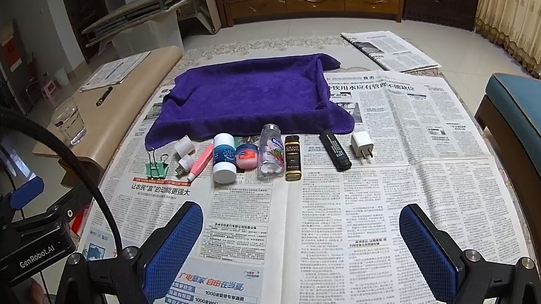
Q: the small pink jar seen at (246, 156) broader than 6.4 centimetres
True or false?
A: false
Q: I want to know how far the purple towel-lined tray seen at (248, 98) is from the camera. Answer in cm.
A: Around 46.7 centimetres.
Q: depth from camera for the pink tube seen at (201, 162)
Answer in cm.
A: It's roughly 34.8 centimetres from the lens.
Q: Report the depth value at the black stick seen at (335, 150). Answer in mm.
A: The depth is 352 millimetres.
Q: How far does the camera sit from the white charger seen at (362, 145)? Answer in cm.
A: 33.8 centimetres from the camera.
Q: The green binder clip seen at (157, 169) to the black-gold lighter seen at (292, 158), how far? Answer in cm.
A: It comes to 24.4 centimetres.
